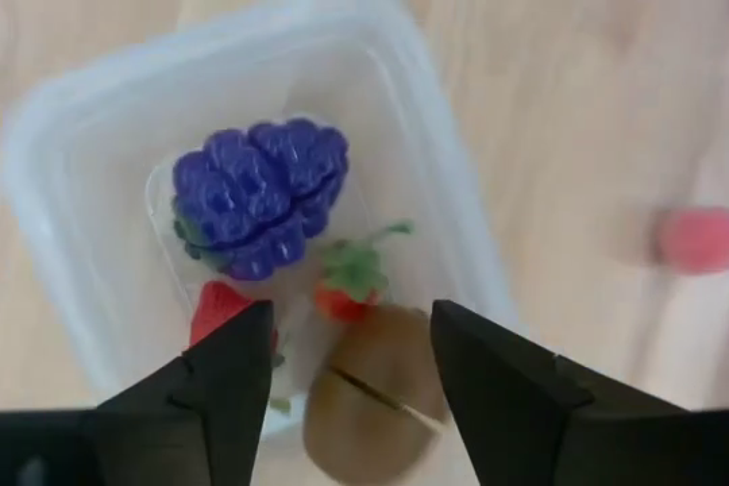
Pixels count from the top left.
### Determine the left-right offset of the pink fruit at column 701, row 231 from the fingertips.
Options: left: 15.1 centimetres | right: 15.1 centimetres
right: 15.1 centimetres

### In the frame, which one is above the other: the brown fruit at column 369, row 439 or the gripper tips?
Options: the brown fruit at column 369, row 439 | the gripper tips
the gripper tips

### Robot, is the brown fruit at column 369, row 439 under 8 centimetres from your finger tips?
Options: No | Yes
Yes

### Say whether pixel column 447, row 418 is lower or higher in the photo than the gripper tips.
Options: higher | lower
lower

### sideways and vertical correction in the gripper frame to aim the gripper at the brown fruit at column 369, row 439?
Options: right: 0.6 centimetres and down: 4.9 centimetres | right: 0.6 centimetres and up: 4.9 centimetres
right: 0.6 centimetres and down: 4.9 centimetres

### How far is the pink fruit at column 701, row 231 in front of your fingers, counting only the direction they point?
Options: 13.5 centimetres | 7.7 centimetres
7.7 centimetres

